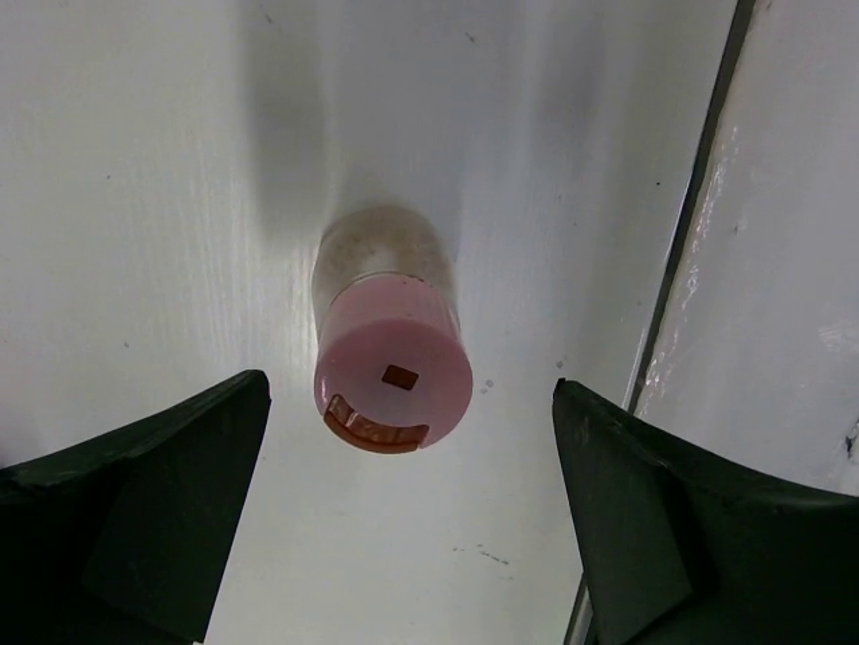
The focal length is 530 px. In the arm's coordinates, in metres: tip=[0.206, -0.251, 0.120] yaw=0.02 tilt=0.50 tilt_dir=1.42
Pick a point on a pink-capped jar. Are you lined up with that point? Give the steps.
Pink-capped jar: pixel (392, 383)
Spot straight below the gripper: (407, 377)
Gap right in the image ≈ -0.004 m
Gap up in the image ≈ -0.002 m
Image right, in the arm's axes = (cos(yaw), sin(yaw)) = (cos(0.02), sin(0.02)) = (1.000, 0.020)
Image up, in the arm's axes = (-sin(yaw), cos(yaw)) = (-0.020, 1.000)
Move = gap right * image right + gap up * image up = -0.004 * (1.000, 0.020) + (-0.002) * (-0.020, 1.000) = (-0.004, -0.002) m
New position = tip + move = (0.206, -0.251) + (-0.004, -0.002) = (0.202, -0.253) m
Length of the move = sqrt((-0.004)^2 + (-0.002)^2) = 0.004 m
Lined up (within 0.02 m)? 0.004 < 0.02, so yes
